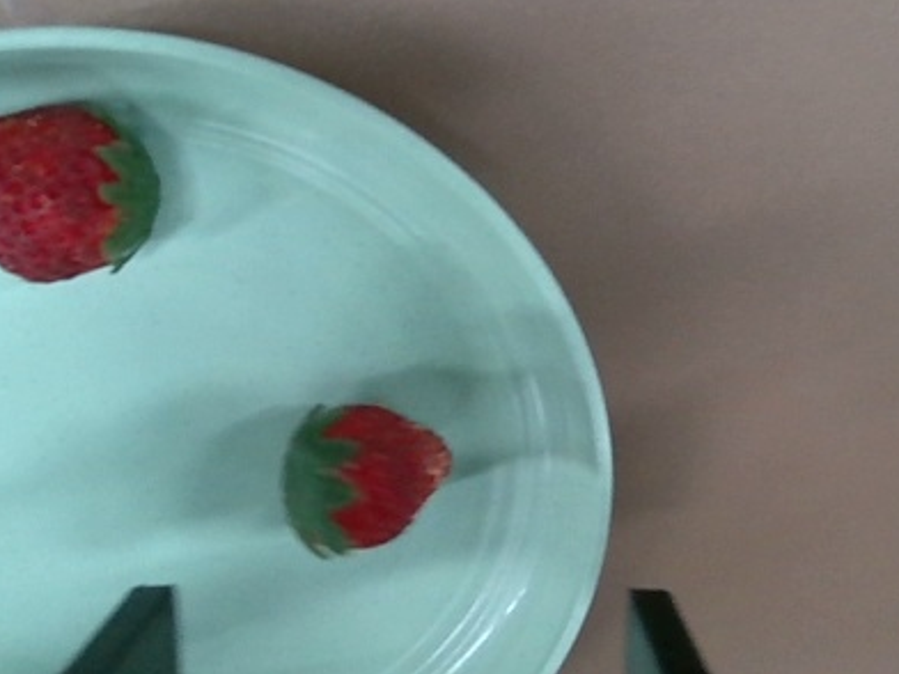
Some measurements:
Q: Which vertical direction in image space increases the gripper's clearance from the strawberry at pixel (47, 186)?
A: down
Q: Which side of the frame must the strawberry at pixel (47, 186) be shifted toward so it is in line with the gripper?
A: right
